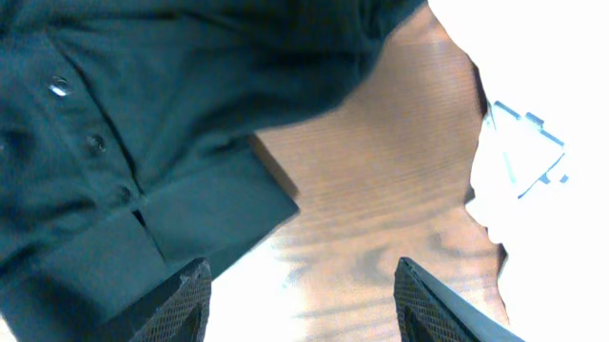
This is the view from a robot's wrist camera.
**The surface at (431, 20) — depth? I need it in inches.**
roughly 10.9 inches

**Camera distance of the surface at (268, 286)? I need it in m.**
roughly 0.262 meters

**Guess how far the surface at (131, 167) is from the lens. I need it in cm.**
roughly 22.5 centimeters

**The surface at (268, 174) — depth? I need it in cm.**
roughly 25.2 centimeters

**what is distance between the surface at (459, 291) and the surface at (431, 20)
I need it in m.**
roughly 0.267 meters

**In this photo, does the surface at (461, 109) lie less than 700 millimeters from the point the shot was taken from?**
yep

